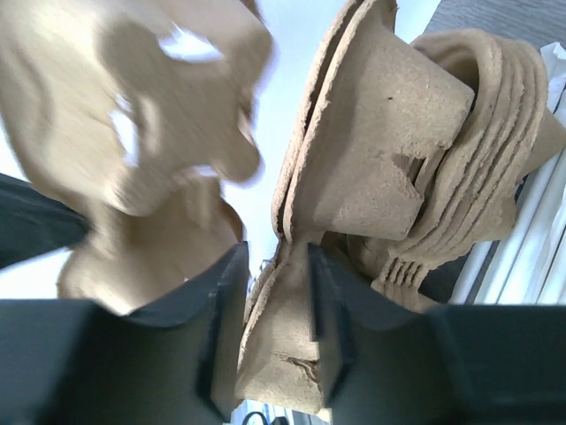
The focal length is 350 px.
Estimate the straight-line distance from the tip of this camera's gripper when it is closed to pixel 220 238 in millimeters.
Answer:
42

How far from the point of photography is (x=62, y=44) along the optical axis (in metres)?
0.100

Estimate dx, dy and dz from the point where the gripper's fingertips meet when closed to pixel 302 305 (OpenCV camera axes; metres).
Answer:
(0.011, 0.023, 0.002)

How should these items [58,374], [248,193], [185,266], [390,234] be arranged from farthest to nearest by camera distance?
[248,193]
[185,266]
[390,234]
[58,374]

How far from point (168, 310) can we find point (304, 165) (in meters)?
0.067

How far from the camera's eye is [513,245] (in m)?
0.168

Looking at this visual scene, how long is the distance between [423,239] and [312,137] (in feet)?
0.236

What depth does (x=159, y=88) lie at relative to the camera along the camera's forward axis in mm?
104

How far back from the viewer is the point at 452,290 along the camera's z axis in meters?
0.198

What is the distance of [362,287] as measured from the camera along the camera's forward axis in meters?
0.096

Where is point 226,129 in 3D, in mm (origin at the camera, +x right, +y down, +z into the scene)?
(-20, -28, 119)

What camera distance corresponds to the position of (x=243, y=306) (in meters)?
0.137

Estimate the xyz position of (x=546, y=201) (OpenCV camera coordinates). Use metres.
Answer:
(0.119, -0.005, 0.155)

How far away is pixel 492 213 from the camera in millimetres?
143

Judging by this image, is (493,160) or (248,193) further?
(248,193)

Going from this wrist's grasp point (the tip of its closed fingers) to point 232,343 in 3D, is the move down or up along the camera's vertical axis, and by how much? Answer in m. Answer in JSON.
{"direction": "down", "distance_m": 0.023}

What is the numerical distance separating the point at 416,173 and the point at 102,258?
0.138 metres

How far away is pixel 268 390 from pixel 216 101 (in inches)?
5.33

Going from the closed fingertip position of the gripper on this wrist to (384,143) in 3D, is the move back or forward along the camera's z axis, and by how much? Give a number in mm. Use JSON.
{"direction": "back", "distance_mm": 21}

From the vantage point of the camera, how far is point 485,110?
122 millimetres

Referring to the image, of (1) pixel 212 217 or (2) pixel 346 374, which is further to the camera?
(1) pixel 212 217

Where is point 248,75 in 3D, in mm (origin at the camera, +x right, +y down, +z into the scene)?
(-12, -45, 115)

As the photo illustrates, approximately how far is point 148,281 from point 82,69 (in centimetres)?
9.0

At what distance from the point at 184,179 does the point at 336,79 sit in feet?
0.201

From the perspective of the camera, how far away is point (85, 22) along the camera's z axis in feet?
0.315

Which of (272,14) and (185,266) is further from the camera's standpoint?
(272,14)

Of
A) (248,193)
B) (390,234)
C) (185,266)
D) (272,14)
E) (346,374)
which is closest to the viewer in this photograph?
(346,374)
